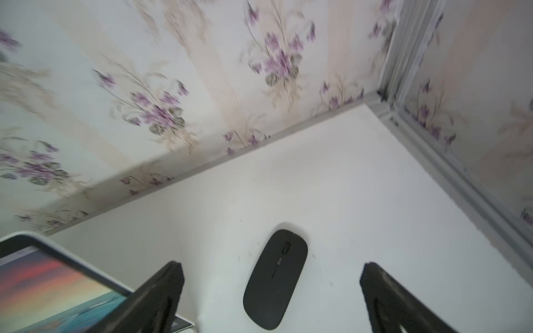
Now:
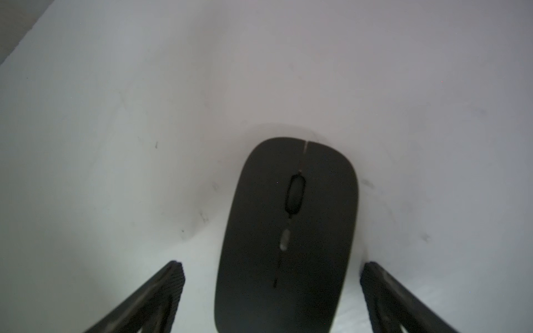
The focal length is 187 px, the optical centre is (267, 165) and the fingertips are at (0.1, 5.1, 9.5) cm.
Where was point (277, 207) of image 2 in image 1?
[279, 251]
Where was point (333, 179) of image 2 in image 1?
[299, 247]
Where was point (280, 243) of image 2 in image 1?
[277, 262]
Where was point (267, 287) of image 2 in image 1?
[269, 280]
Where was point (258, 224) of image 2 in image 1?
[271, 255]
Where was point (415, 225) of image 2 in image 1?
[328, 277]
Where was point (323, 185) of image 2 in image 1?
[296, 248]
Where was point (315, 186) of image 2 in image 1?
[293, 248]
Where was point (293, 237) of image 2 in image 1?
[282, 263]
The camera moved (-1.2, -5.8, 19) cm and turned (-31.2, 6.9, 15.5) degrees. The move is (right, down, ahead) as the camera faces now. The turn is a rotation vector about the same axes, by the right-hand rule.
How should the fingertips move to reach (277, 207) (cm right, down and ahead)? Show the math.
In image 1: (279, 251)
Lens distortion: small, but non-square pixels can throw off triangulation
Estimated depth ~ 8.4 cm
Right of the camera = (x - centre x) * depth / focal length = (277 - 267) * 8.4 / 187 = 0.4 cm
Down from the camera = (y - centre y) * depth / focal length = (207 - 165) * 8.4 / 187 = 1.9 cm
From the fingertips = (right, down, depth) - fingertips = (0.4, 1.9, 8.4) - (0.1, 5.1, 9.5) = (0.3, -3.2, -1.1) cm
Is that point where the fingertips would close? no
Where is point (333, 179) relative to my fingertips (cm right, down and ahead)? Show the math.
In image 1: (299, 247)
Lens distortion: small
Corrected for the turn = (299, 247) rotated by (31.2, -6.9, -15.5) degrees = (280, 133)
Shift in x = 280 - 333 = -53 px
Pixels from centre = 280 - 267 = 13 px
Depth = (focal length * move right - pixels from centre * move ahead) / shift = (187 * (-1.2) - 13 * 19) / (-53) = (-224.4 - 247) / (-53) = -471.4 / (-53) = 8.9 cm
Right of the camera = (x - centre x) * depth / focal length = (333 - 267) * 8.9 / 187 = 3.1 cm
Down from the camera = (y - centre y) * depth / focal length = (179 - 165) * 8.9 / 187 = 0.7 cm
From the fingertips = (right, down, depth) - fingertips = (3.1, 0.7, 8.9) - (0.1, 5.1, 9.5) = (3.0, -4.4, -0.6) cm
Is that point where the fingertips would close? no
